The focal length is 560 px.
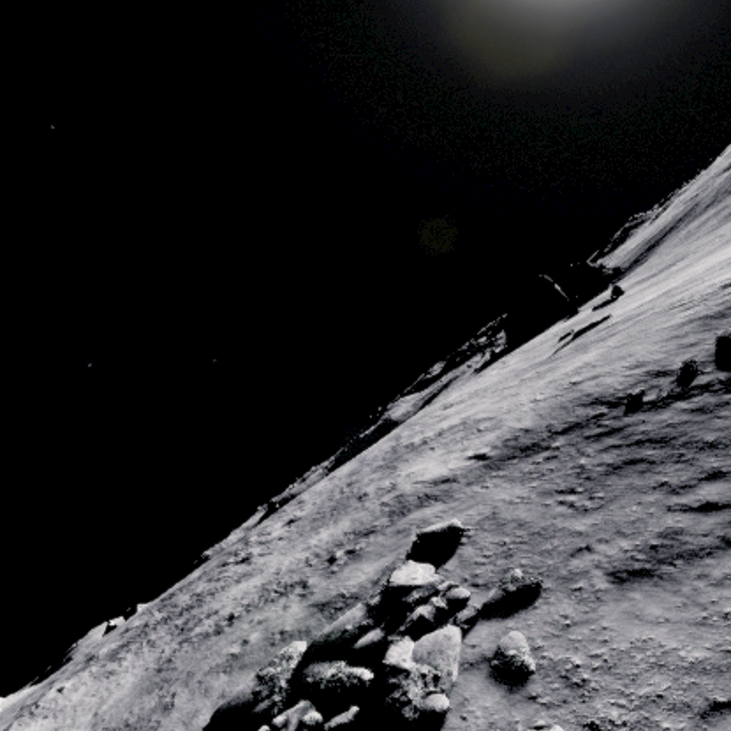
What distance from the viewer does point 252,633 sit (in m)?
15.3

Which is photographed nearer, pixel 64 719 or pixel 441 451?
pixel 64 719

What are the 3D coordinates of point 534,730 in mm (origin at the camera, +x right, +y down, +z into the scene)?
(2187, 4619, 7372)

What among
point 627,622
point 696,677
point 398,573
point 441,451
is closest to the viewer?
point 696,677

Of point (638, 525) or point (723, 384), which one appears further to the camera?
point (723, 384)

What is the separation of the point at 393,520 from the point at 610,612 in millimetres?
9429

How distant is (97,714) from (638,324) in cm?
2350

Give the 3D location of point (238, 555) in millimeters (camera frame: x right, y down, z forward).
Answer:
(-6035, 9173, 28713)

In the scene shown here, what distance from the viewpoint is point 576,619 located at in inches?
349

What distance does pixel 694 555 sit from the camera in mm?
8787

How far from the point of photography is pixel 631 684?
724cm

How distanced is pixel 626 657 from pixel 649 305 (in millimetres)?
25555

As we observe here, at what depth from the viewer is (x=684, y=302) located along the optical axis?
2239 centimetres

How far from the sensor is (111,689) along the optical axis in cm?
1900

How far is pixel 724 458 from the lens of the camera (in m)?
10.7

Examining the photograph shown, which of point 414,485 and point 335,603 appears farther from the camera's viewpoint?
point 414,485

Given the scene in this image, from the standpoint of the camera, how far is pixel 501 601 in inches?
401

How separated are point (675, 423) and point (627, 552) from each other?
189 inches

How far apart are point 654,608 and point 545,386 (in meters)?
15.4

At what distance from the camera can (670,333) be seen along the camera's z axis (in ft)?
63.6

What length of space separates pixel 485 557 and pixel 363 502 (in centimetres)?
1143

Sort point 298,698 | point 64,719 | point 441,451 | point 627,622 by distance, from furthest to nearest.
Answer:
point 441,451, point 64,719, point 298,698, point 627,622

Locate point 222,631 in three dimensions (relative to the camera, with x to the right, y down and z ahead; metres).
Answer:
(-4.05, 7.67, 17.31)
